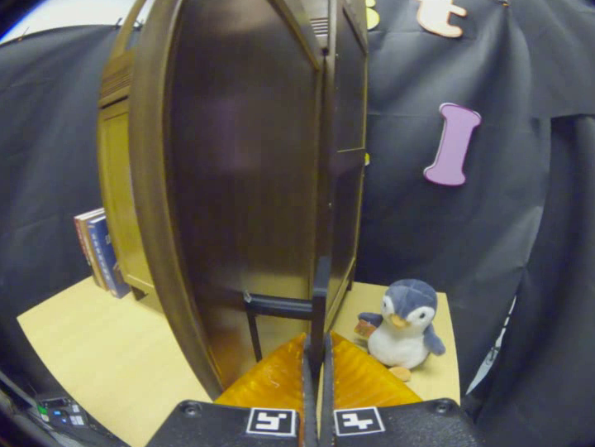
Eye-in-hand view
Distance from camera: which is greater, the plush penguin at (402,324) or the spot at (252,415)? Answer in a sentence. Answer: The plush penguin at (402,324), it's more distant.
Range to the spot at (407,89)? Tell me briefly. Answer: About 27 inches.
Quick one: depth of the spot at (124,109)? Tell me briefly. Answer: Maybe 16 inches.
